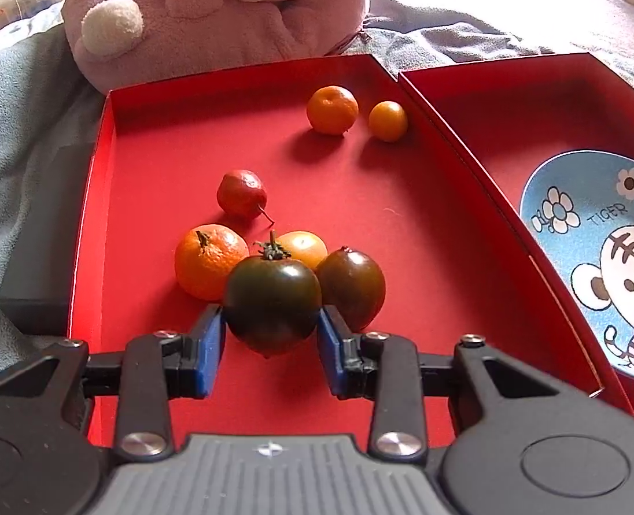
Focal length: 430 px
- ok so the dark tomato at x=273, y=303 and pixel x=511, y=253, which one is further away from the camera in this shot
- pixel x=511, y=253
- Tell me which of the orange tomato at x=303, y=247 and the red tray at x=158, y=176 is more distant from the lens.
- the red tray
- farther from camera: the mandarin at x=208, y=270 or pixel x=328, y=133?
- pixel x=328, y=133
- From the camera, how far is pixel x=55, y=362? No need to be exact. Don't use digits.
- eighty-five millimetres
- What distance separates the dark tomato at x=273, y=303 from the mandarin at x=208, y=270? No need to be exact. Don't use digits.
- eighty-two millimetres
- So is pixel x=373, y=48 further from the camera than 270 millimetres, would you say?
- yes
